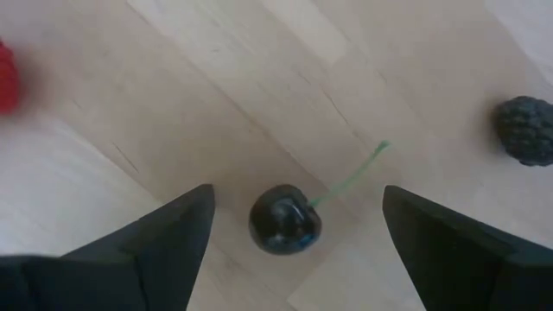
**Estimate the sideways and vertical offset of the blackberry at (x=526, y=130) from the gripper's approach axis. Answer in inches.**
Right by 3.3 in / up by 1.1 in.

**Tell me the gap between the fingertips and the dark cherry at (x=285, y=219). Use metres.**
0.011 m.

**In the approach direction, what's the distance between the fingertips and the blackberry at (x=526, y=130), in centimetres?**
0.8 cm.

